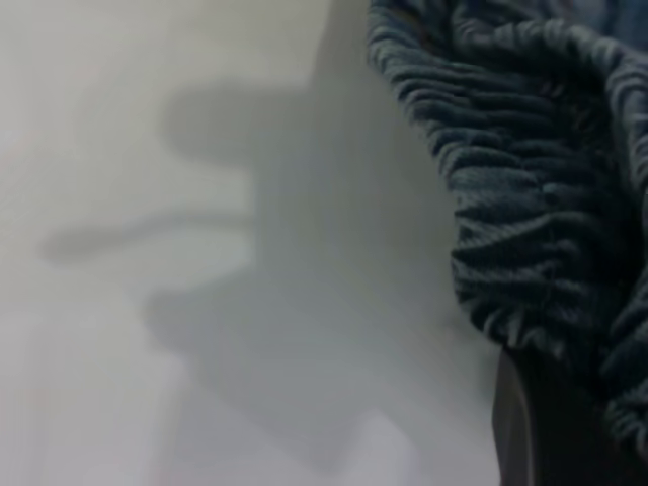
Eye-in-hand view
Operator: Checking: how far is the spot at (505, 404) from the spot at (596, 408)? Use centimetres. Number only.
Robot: 2.1
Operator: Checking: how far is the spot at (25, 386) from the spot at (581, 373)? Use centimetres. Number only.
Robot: 17.8
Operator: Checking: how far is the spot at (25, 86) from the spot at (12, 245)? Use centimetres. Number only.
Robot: 5.3
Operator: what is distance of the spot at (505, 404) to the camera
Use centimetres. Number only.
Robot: 12.2
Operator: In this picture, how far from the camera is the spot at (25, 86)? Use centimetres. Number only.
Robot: 20.9
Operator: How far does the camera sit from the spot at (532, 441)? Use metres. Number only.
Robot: 0.093
